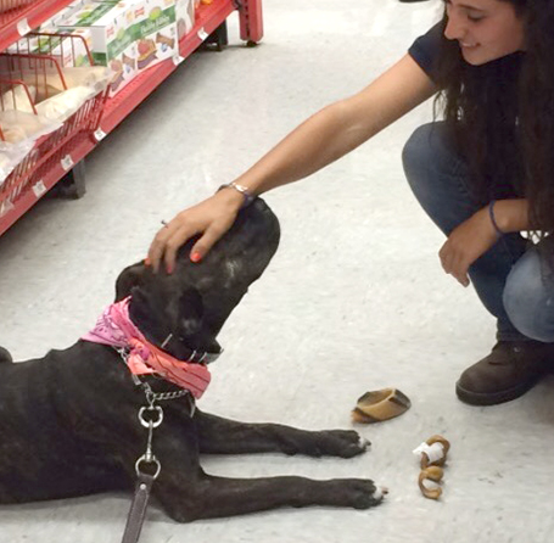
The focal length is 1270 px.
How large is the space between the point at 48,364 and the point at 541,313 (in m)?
0.89

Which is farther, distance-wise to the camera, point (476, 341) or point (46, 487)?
point (476, 341)

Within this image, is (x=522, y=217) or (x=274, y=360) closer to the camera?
(x=522, y=217)

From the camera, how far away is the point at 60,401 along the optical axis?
2138 millimetres

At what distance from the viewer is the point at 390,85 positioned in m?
2.36

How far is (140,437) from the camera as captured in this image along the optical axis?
84.1 inches

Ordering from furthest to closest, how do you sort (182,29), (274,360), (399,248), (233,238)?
(182,29) > (399,248) > (274,360) > (233,238)

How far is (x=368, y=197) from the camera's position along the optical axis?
139 inches

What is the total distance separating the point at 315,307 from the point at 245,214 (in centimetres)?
87

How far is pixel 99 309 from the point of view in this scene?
2.97 meters

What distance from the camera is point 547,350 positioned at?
2556 millimetres

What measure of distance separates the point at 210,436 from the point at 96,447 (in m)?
0.28

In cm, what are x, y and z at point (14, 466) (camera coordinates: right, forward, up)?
(-46, 222, -34)

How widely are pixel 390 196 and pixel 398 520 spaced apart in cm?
148

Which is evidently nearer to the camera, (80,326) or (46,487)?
(46,487)

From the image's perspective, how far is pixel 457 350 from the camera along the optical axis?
274 centimetres

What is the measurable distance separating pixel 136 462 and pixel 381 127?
0.77 m

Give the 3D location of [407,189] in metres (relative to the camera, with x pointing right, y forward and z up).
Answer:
(0.37, 3.58, 0.23)

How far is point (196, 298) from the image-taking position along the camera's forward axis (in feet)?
6.66

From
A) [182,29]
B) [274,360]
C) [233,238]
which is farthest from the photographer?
[182,29]

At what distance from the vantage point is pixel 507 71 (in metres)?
2.25

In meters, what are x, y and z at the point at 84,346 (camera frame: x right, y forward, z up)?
(-0.32, 2.15, -0.13)

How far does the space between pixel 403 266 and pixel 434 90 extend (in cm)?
84
